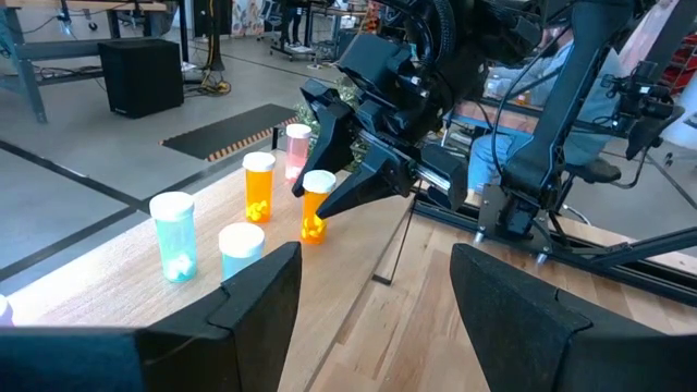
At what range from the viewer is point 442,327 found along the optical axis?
0.447 m

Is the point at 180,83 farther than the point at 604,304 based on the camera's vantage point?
Yes

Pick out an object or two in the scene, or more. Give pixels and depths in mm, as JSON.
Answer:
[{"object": "small light-wood shelf", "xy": [219, 212], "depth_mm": 336}]

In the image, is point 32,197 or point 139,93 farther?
point 139,93

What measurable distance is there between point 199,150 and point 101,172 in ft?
2.127

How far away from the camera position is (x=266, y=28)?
6.198 meters

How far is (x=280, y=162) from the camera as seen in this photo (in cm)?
44.3

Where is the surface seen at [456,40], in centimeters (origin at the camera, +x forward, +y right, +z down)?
(27.5, 8.3, -12.4)

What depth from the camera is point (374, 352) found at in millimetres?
401

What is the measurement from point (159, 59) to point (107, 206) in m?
1.631

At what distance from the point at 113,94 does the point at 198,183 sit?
138.6 cm

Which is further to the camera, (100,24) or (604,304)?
(100,24)

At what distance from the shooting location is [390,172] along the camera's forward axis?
308mm

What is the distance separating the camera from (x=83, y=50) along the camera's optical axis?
113.70 inches

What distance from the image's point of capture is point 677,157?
3.823 meters

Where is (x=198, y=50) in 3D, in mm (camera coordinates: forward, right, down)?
(4458, -1934, -1889)

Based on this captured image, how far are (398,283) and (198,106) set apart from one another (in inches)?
134.61

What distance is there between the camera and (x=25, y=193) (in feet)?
6.201
